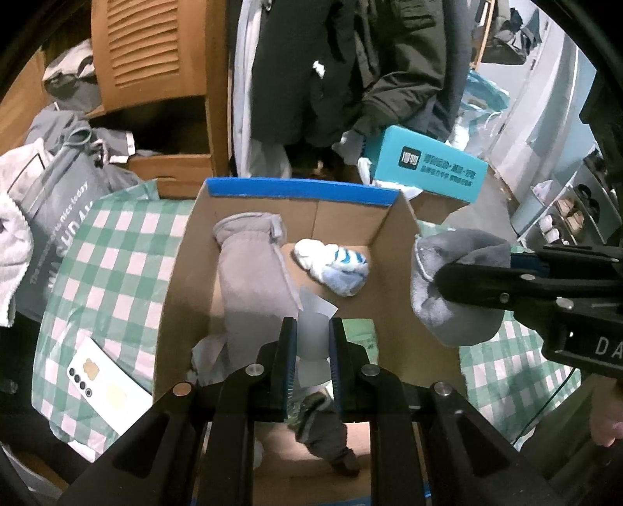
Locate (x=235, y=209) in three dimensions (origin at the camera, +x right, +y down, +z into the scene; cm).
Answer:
(-8.9, -6.3, 27.1)

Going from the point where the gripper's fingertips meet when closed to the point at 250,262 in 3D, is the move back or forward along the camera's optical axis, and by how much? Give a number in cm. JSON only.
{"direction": "forward", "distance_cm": 11.4}

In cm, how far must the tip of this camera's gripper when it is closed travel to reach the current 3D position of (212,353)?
12.3

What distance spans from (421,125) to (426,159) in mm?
93

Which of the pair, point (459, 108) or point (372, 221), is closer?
point (372, 221)

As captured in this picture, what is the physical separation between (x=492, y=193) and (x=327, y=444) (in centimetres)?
180.5

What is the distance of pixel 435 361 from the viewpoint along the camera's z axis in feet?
0.590

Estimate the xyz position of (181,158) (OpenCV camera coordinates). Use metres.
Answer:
(-0.416, -0.337, 0.641)

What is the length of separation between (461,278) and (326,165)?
839 mm

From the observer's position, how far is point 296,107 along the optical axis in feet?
1.470

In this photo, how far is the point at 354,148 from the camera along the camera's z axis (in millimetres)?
578

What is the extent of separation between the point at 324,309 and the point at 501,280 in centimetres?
9.0

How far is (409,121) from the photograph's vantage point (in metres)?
0.472

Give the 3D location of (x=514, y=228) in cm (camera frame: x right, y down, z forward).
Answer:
(130.9, -21.9, 109.9)

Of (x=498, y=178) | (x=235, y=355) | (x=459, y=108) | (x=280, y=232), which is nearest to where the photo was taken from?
(x=235, y=355)

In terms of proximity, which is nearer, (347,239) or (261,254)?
(261,254)

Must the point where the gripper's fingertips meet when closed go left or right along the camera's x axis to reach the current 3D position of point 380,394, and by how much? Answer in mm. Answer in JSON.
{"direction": "right", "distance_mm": 23}

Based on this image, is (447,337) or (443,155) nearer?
(447,337)

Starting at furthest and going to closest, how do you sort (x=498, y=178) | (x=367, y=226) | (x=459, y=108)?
(x=498, y=178) → (x=459, y=108) → (x=367, y=226)

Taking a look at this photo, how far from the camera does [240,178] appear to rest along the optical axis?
0.780ft

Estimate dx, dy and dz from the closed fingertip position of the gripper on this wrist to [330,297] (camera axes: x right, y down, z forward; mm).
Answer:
(26, 8, 165)

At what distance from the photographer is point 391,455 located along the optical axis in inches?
1.66

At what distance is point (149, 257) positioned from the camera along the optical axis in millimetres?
296

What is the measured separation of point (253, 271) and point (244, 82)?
19.55 inches

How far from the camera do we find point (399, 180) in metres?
0.520

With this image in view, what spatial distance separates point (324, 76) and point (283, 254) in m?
0.424

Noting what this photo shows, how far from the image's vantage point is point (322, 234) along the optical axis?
0.316m
